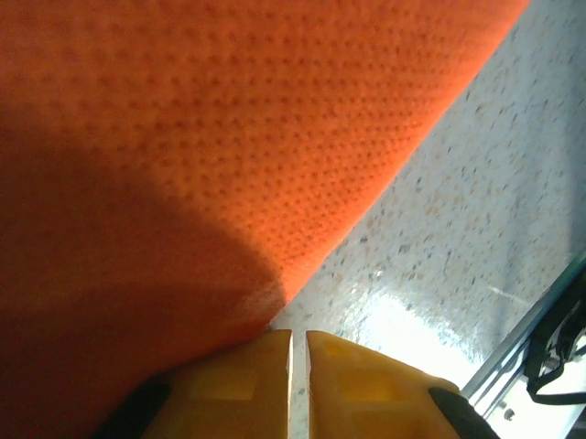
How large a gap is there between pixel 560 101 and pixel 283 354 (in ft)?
0.534

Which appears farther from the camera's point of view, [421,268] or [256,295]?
[421,268]

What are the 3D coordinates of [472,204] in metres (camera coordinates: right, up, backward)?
(0.068, 0.006, -0.134)

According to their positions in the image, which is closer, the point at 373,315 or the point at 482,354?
the point at 373,315

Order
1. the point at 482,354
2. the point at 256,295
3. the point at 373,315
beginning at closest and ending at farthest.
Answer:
1. the point at 256,295
2. the point at 373,315
3. the point at 482,354

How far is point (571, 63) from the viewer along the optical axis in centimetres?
14.7

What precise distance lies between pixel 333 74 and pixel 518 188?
133 mm

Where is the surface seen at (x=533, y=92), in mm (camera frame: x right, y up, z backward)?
(92, 49, -136)

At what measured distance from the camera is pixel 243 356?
0.245ft

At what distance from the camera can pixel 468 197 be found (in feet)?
0.428

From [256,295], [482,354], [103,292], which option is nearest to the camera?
[103,292]

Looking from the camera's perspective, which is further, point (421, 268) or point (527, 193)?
point (527, 193)

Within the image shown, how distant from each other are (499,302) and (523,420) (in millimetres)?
212

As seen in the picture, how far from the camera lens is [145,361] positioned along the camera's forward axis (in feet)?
0.220

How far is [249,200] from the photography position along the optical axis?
0.211 ft

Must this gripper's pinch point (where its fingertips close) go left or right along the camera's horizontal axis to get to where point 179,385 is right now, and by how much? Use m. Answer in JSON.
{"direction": "left", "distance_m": 0.022}

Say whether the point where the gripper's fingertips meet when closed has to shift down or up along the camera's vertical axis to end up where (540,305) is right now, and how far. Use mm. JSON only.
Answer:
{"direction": "down", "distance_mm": 26}

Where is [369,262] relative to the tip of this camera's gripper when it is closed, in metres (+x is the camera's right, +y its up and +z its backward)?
(0.021, 0.021, -0.013)

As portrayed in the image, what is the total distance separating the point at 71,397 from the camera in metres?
0.061

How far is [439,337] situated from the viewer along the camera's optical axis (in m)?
0.156

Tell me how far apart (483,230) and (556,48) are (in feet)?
0.242

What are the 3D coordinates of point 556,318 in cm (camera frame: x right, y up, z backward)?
(19.7, -7.5, -26.4)

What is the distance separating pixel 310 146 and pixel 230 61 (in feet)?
0.071

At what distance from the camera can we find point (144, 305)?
2.42 inches

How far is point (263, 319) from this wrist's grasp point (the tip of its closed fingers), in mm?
18

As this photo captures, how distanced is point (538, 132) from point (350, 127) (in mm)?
125

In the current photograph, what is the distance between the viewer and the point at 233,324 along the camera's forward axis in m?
0.077
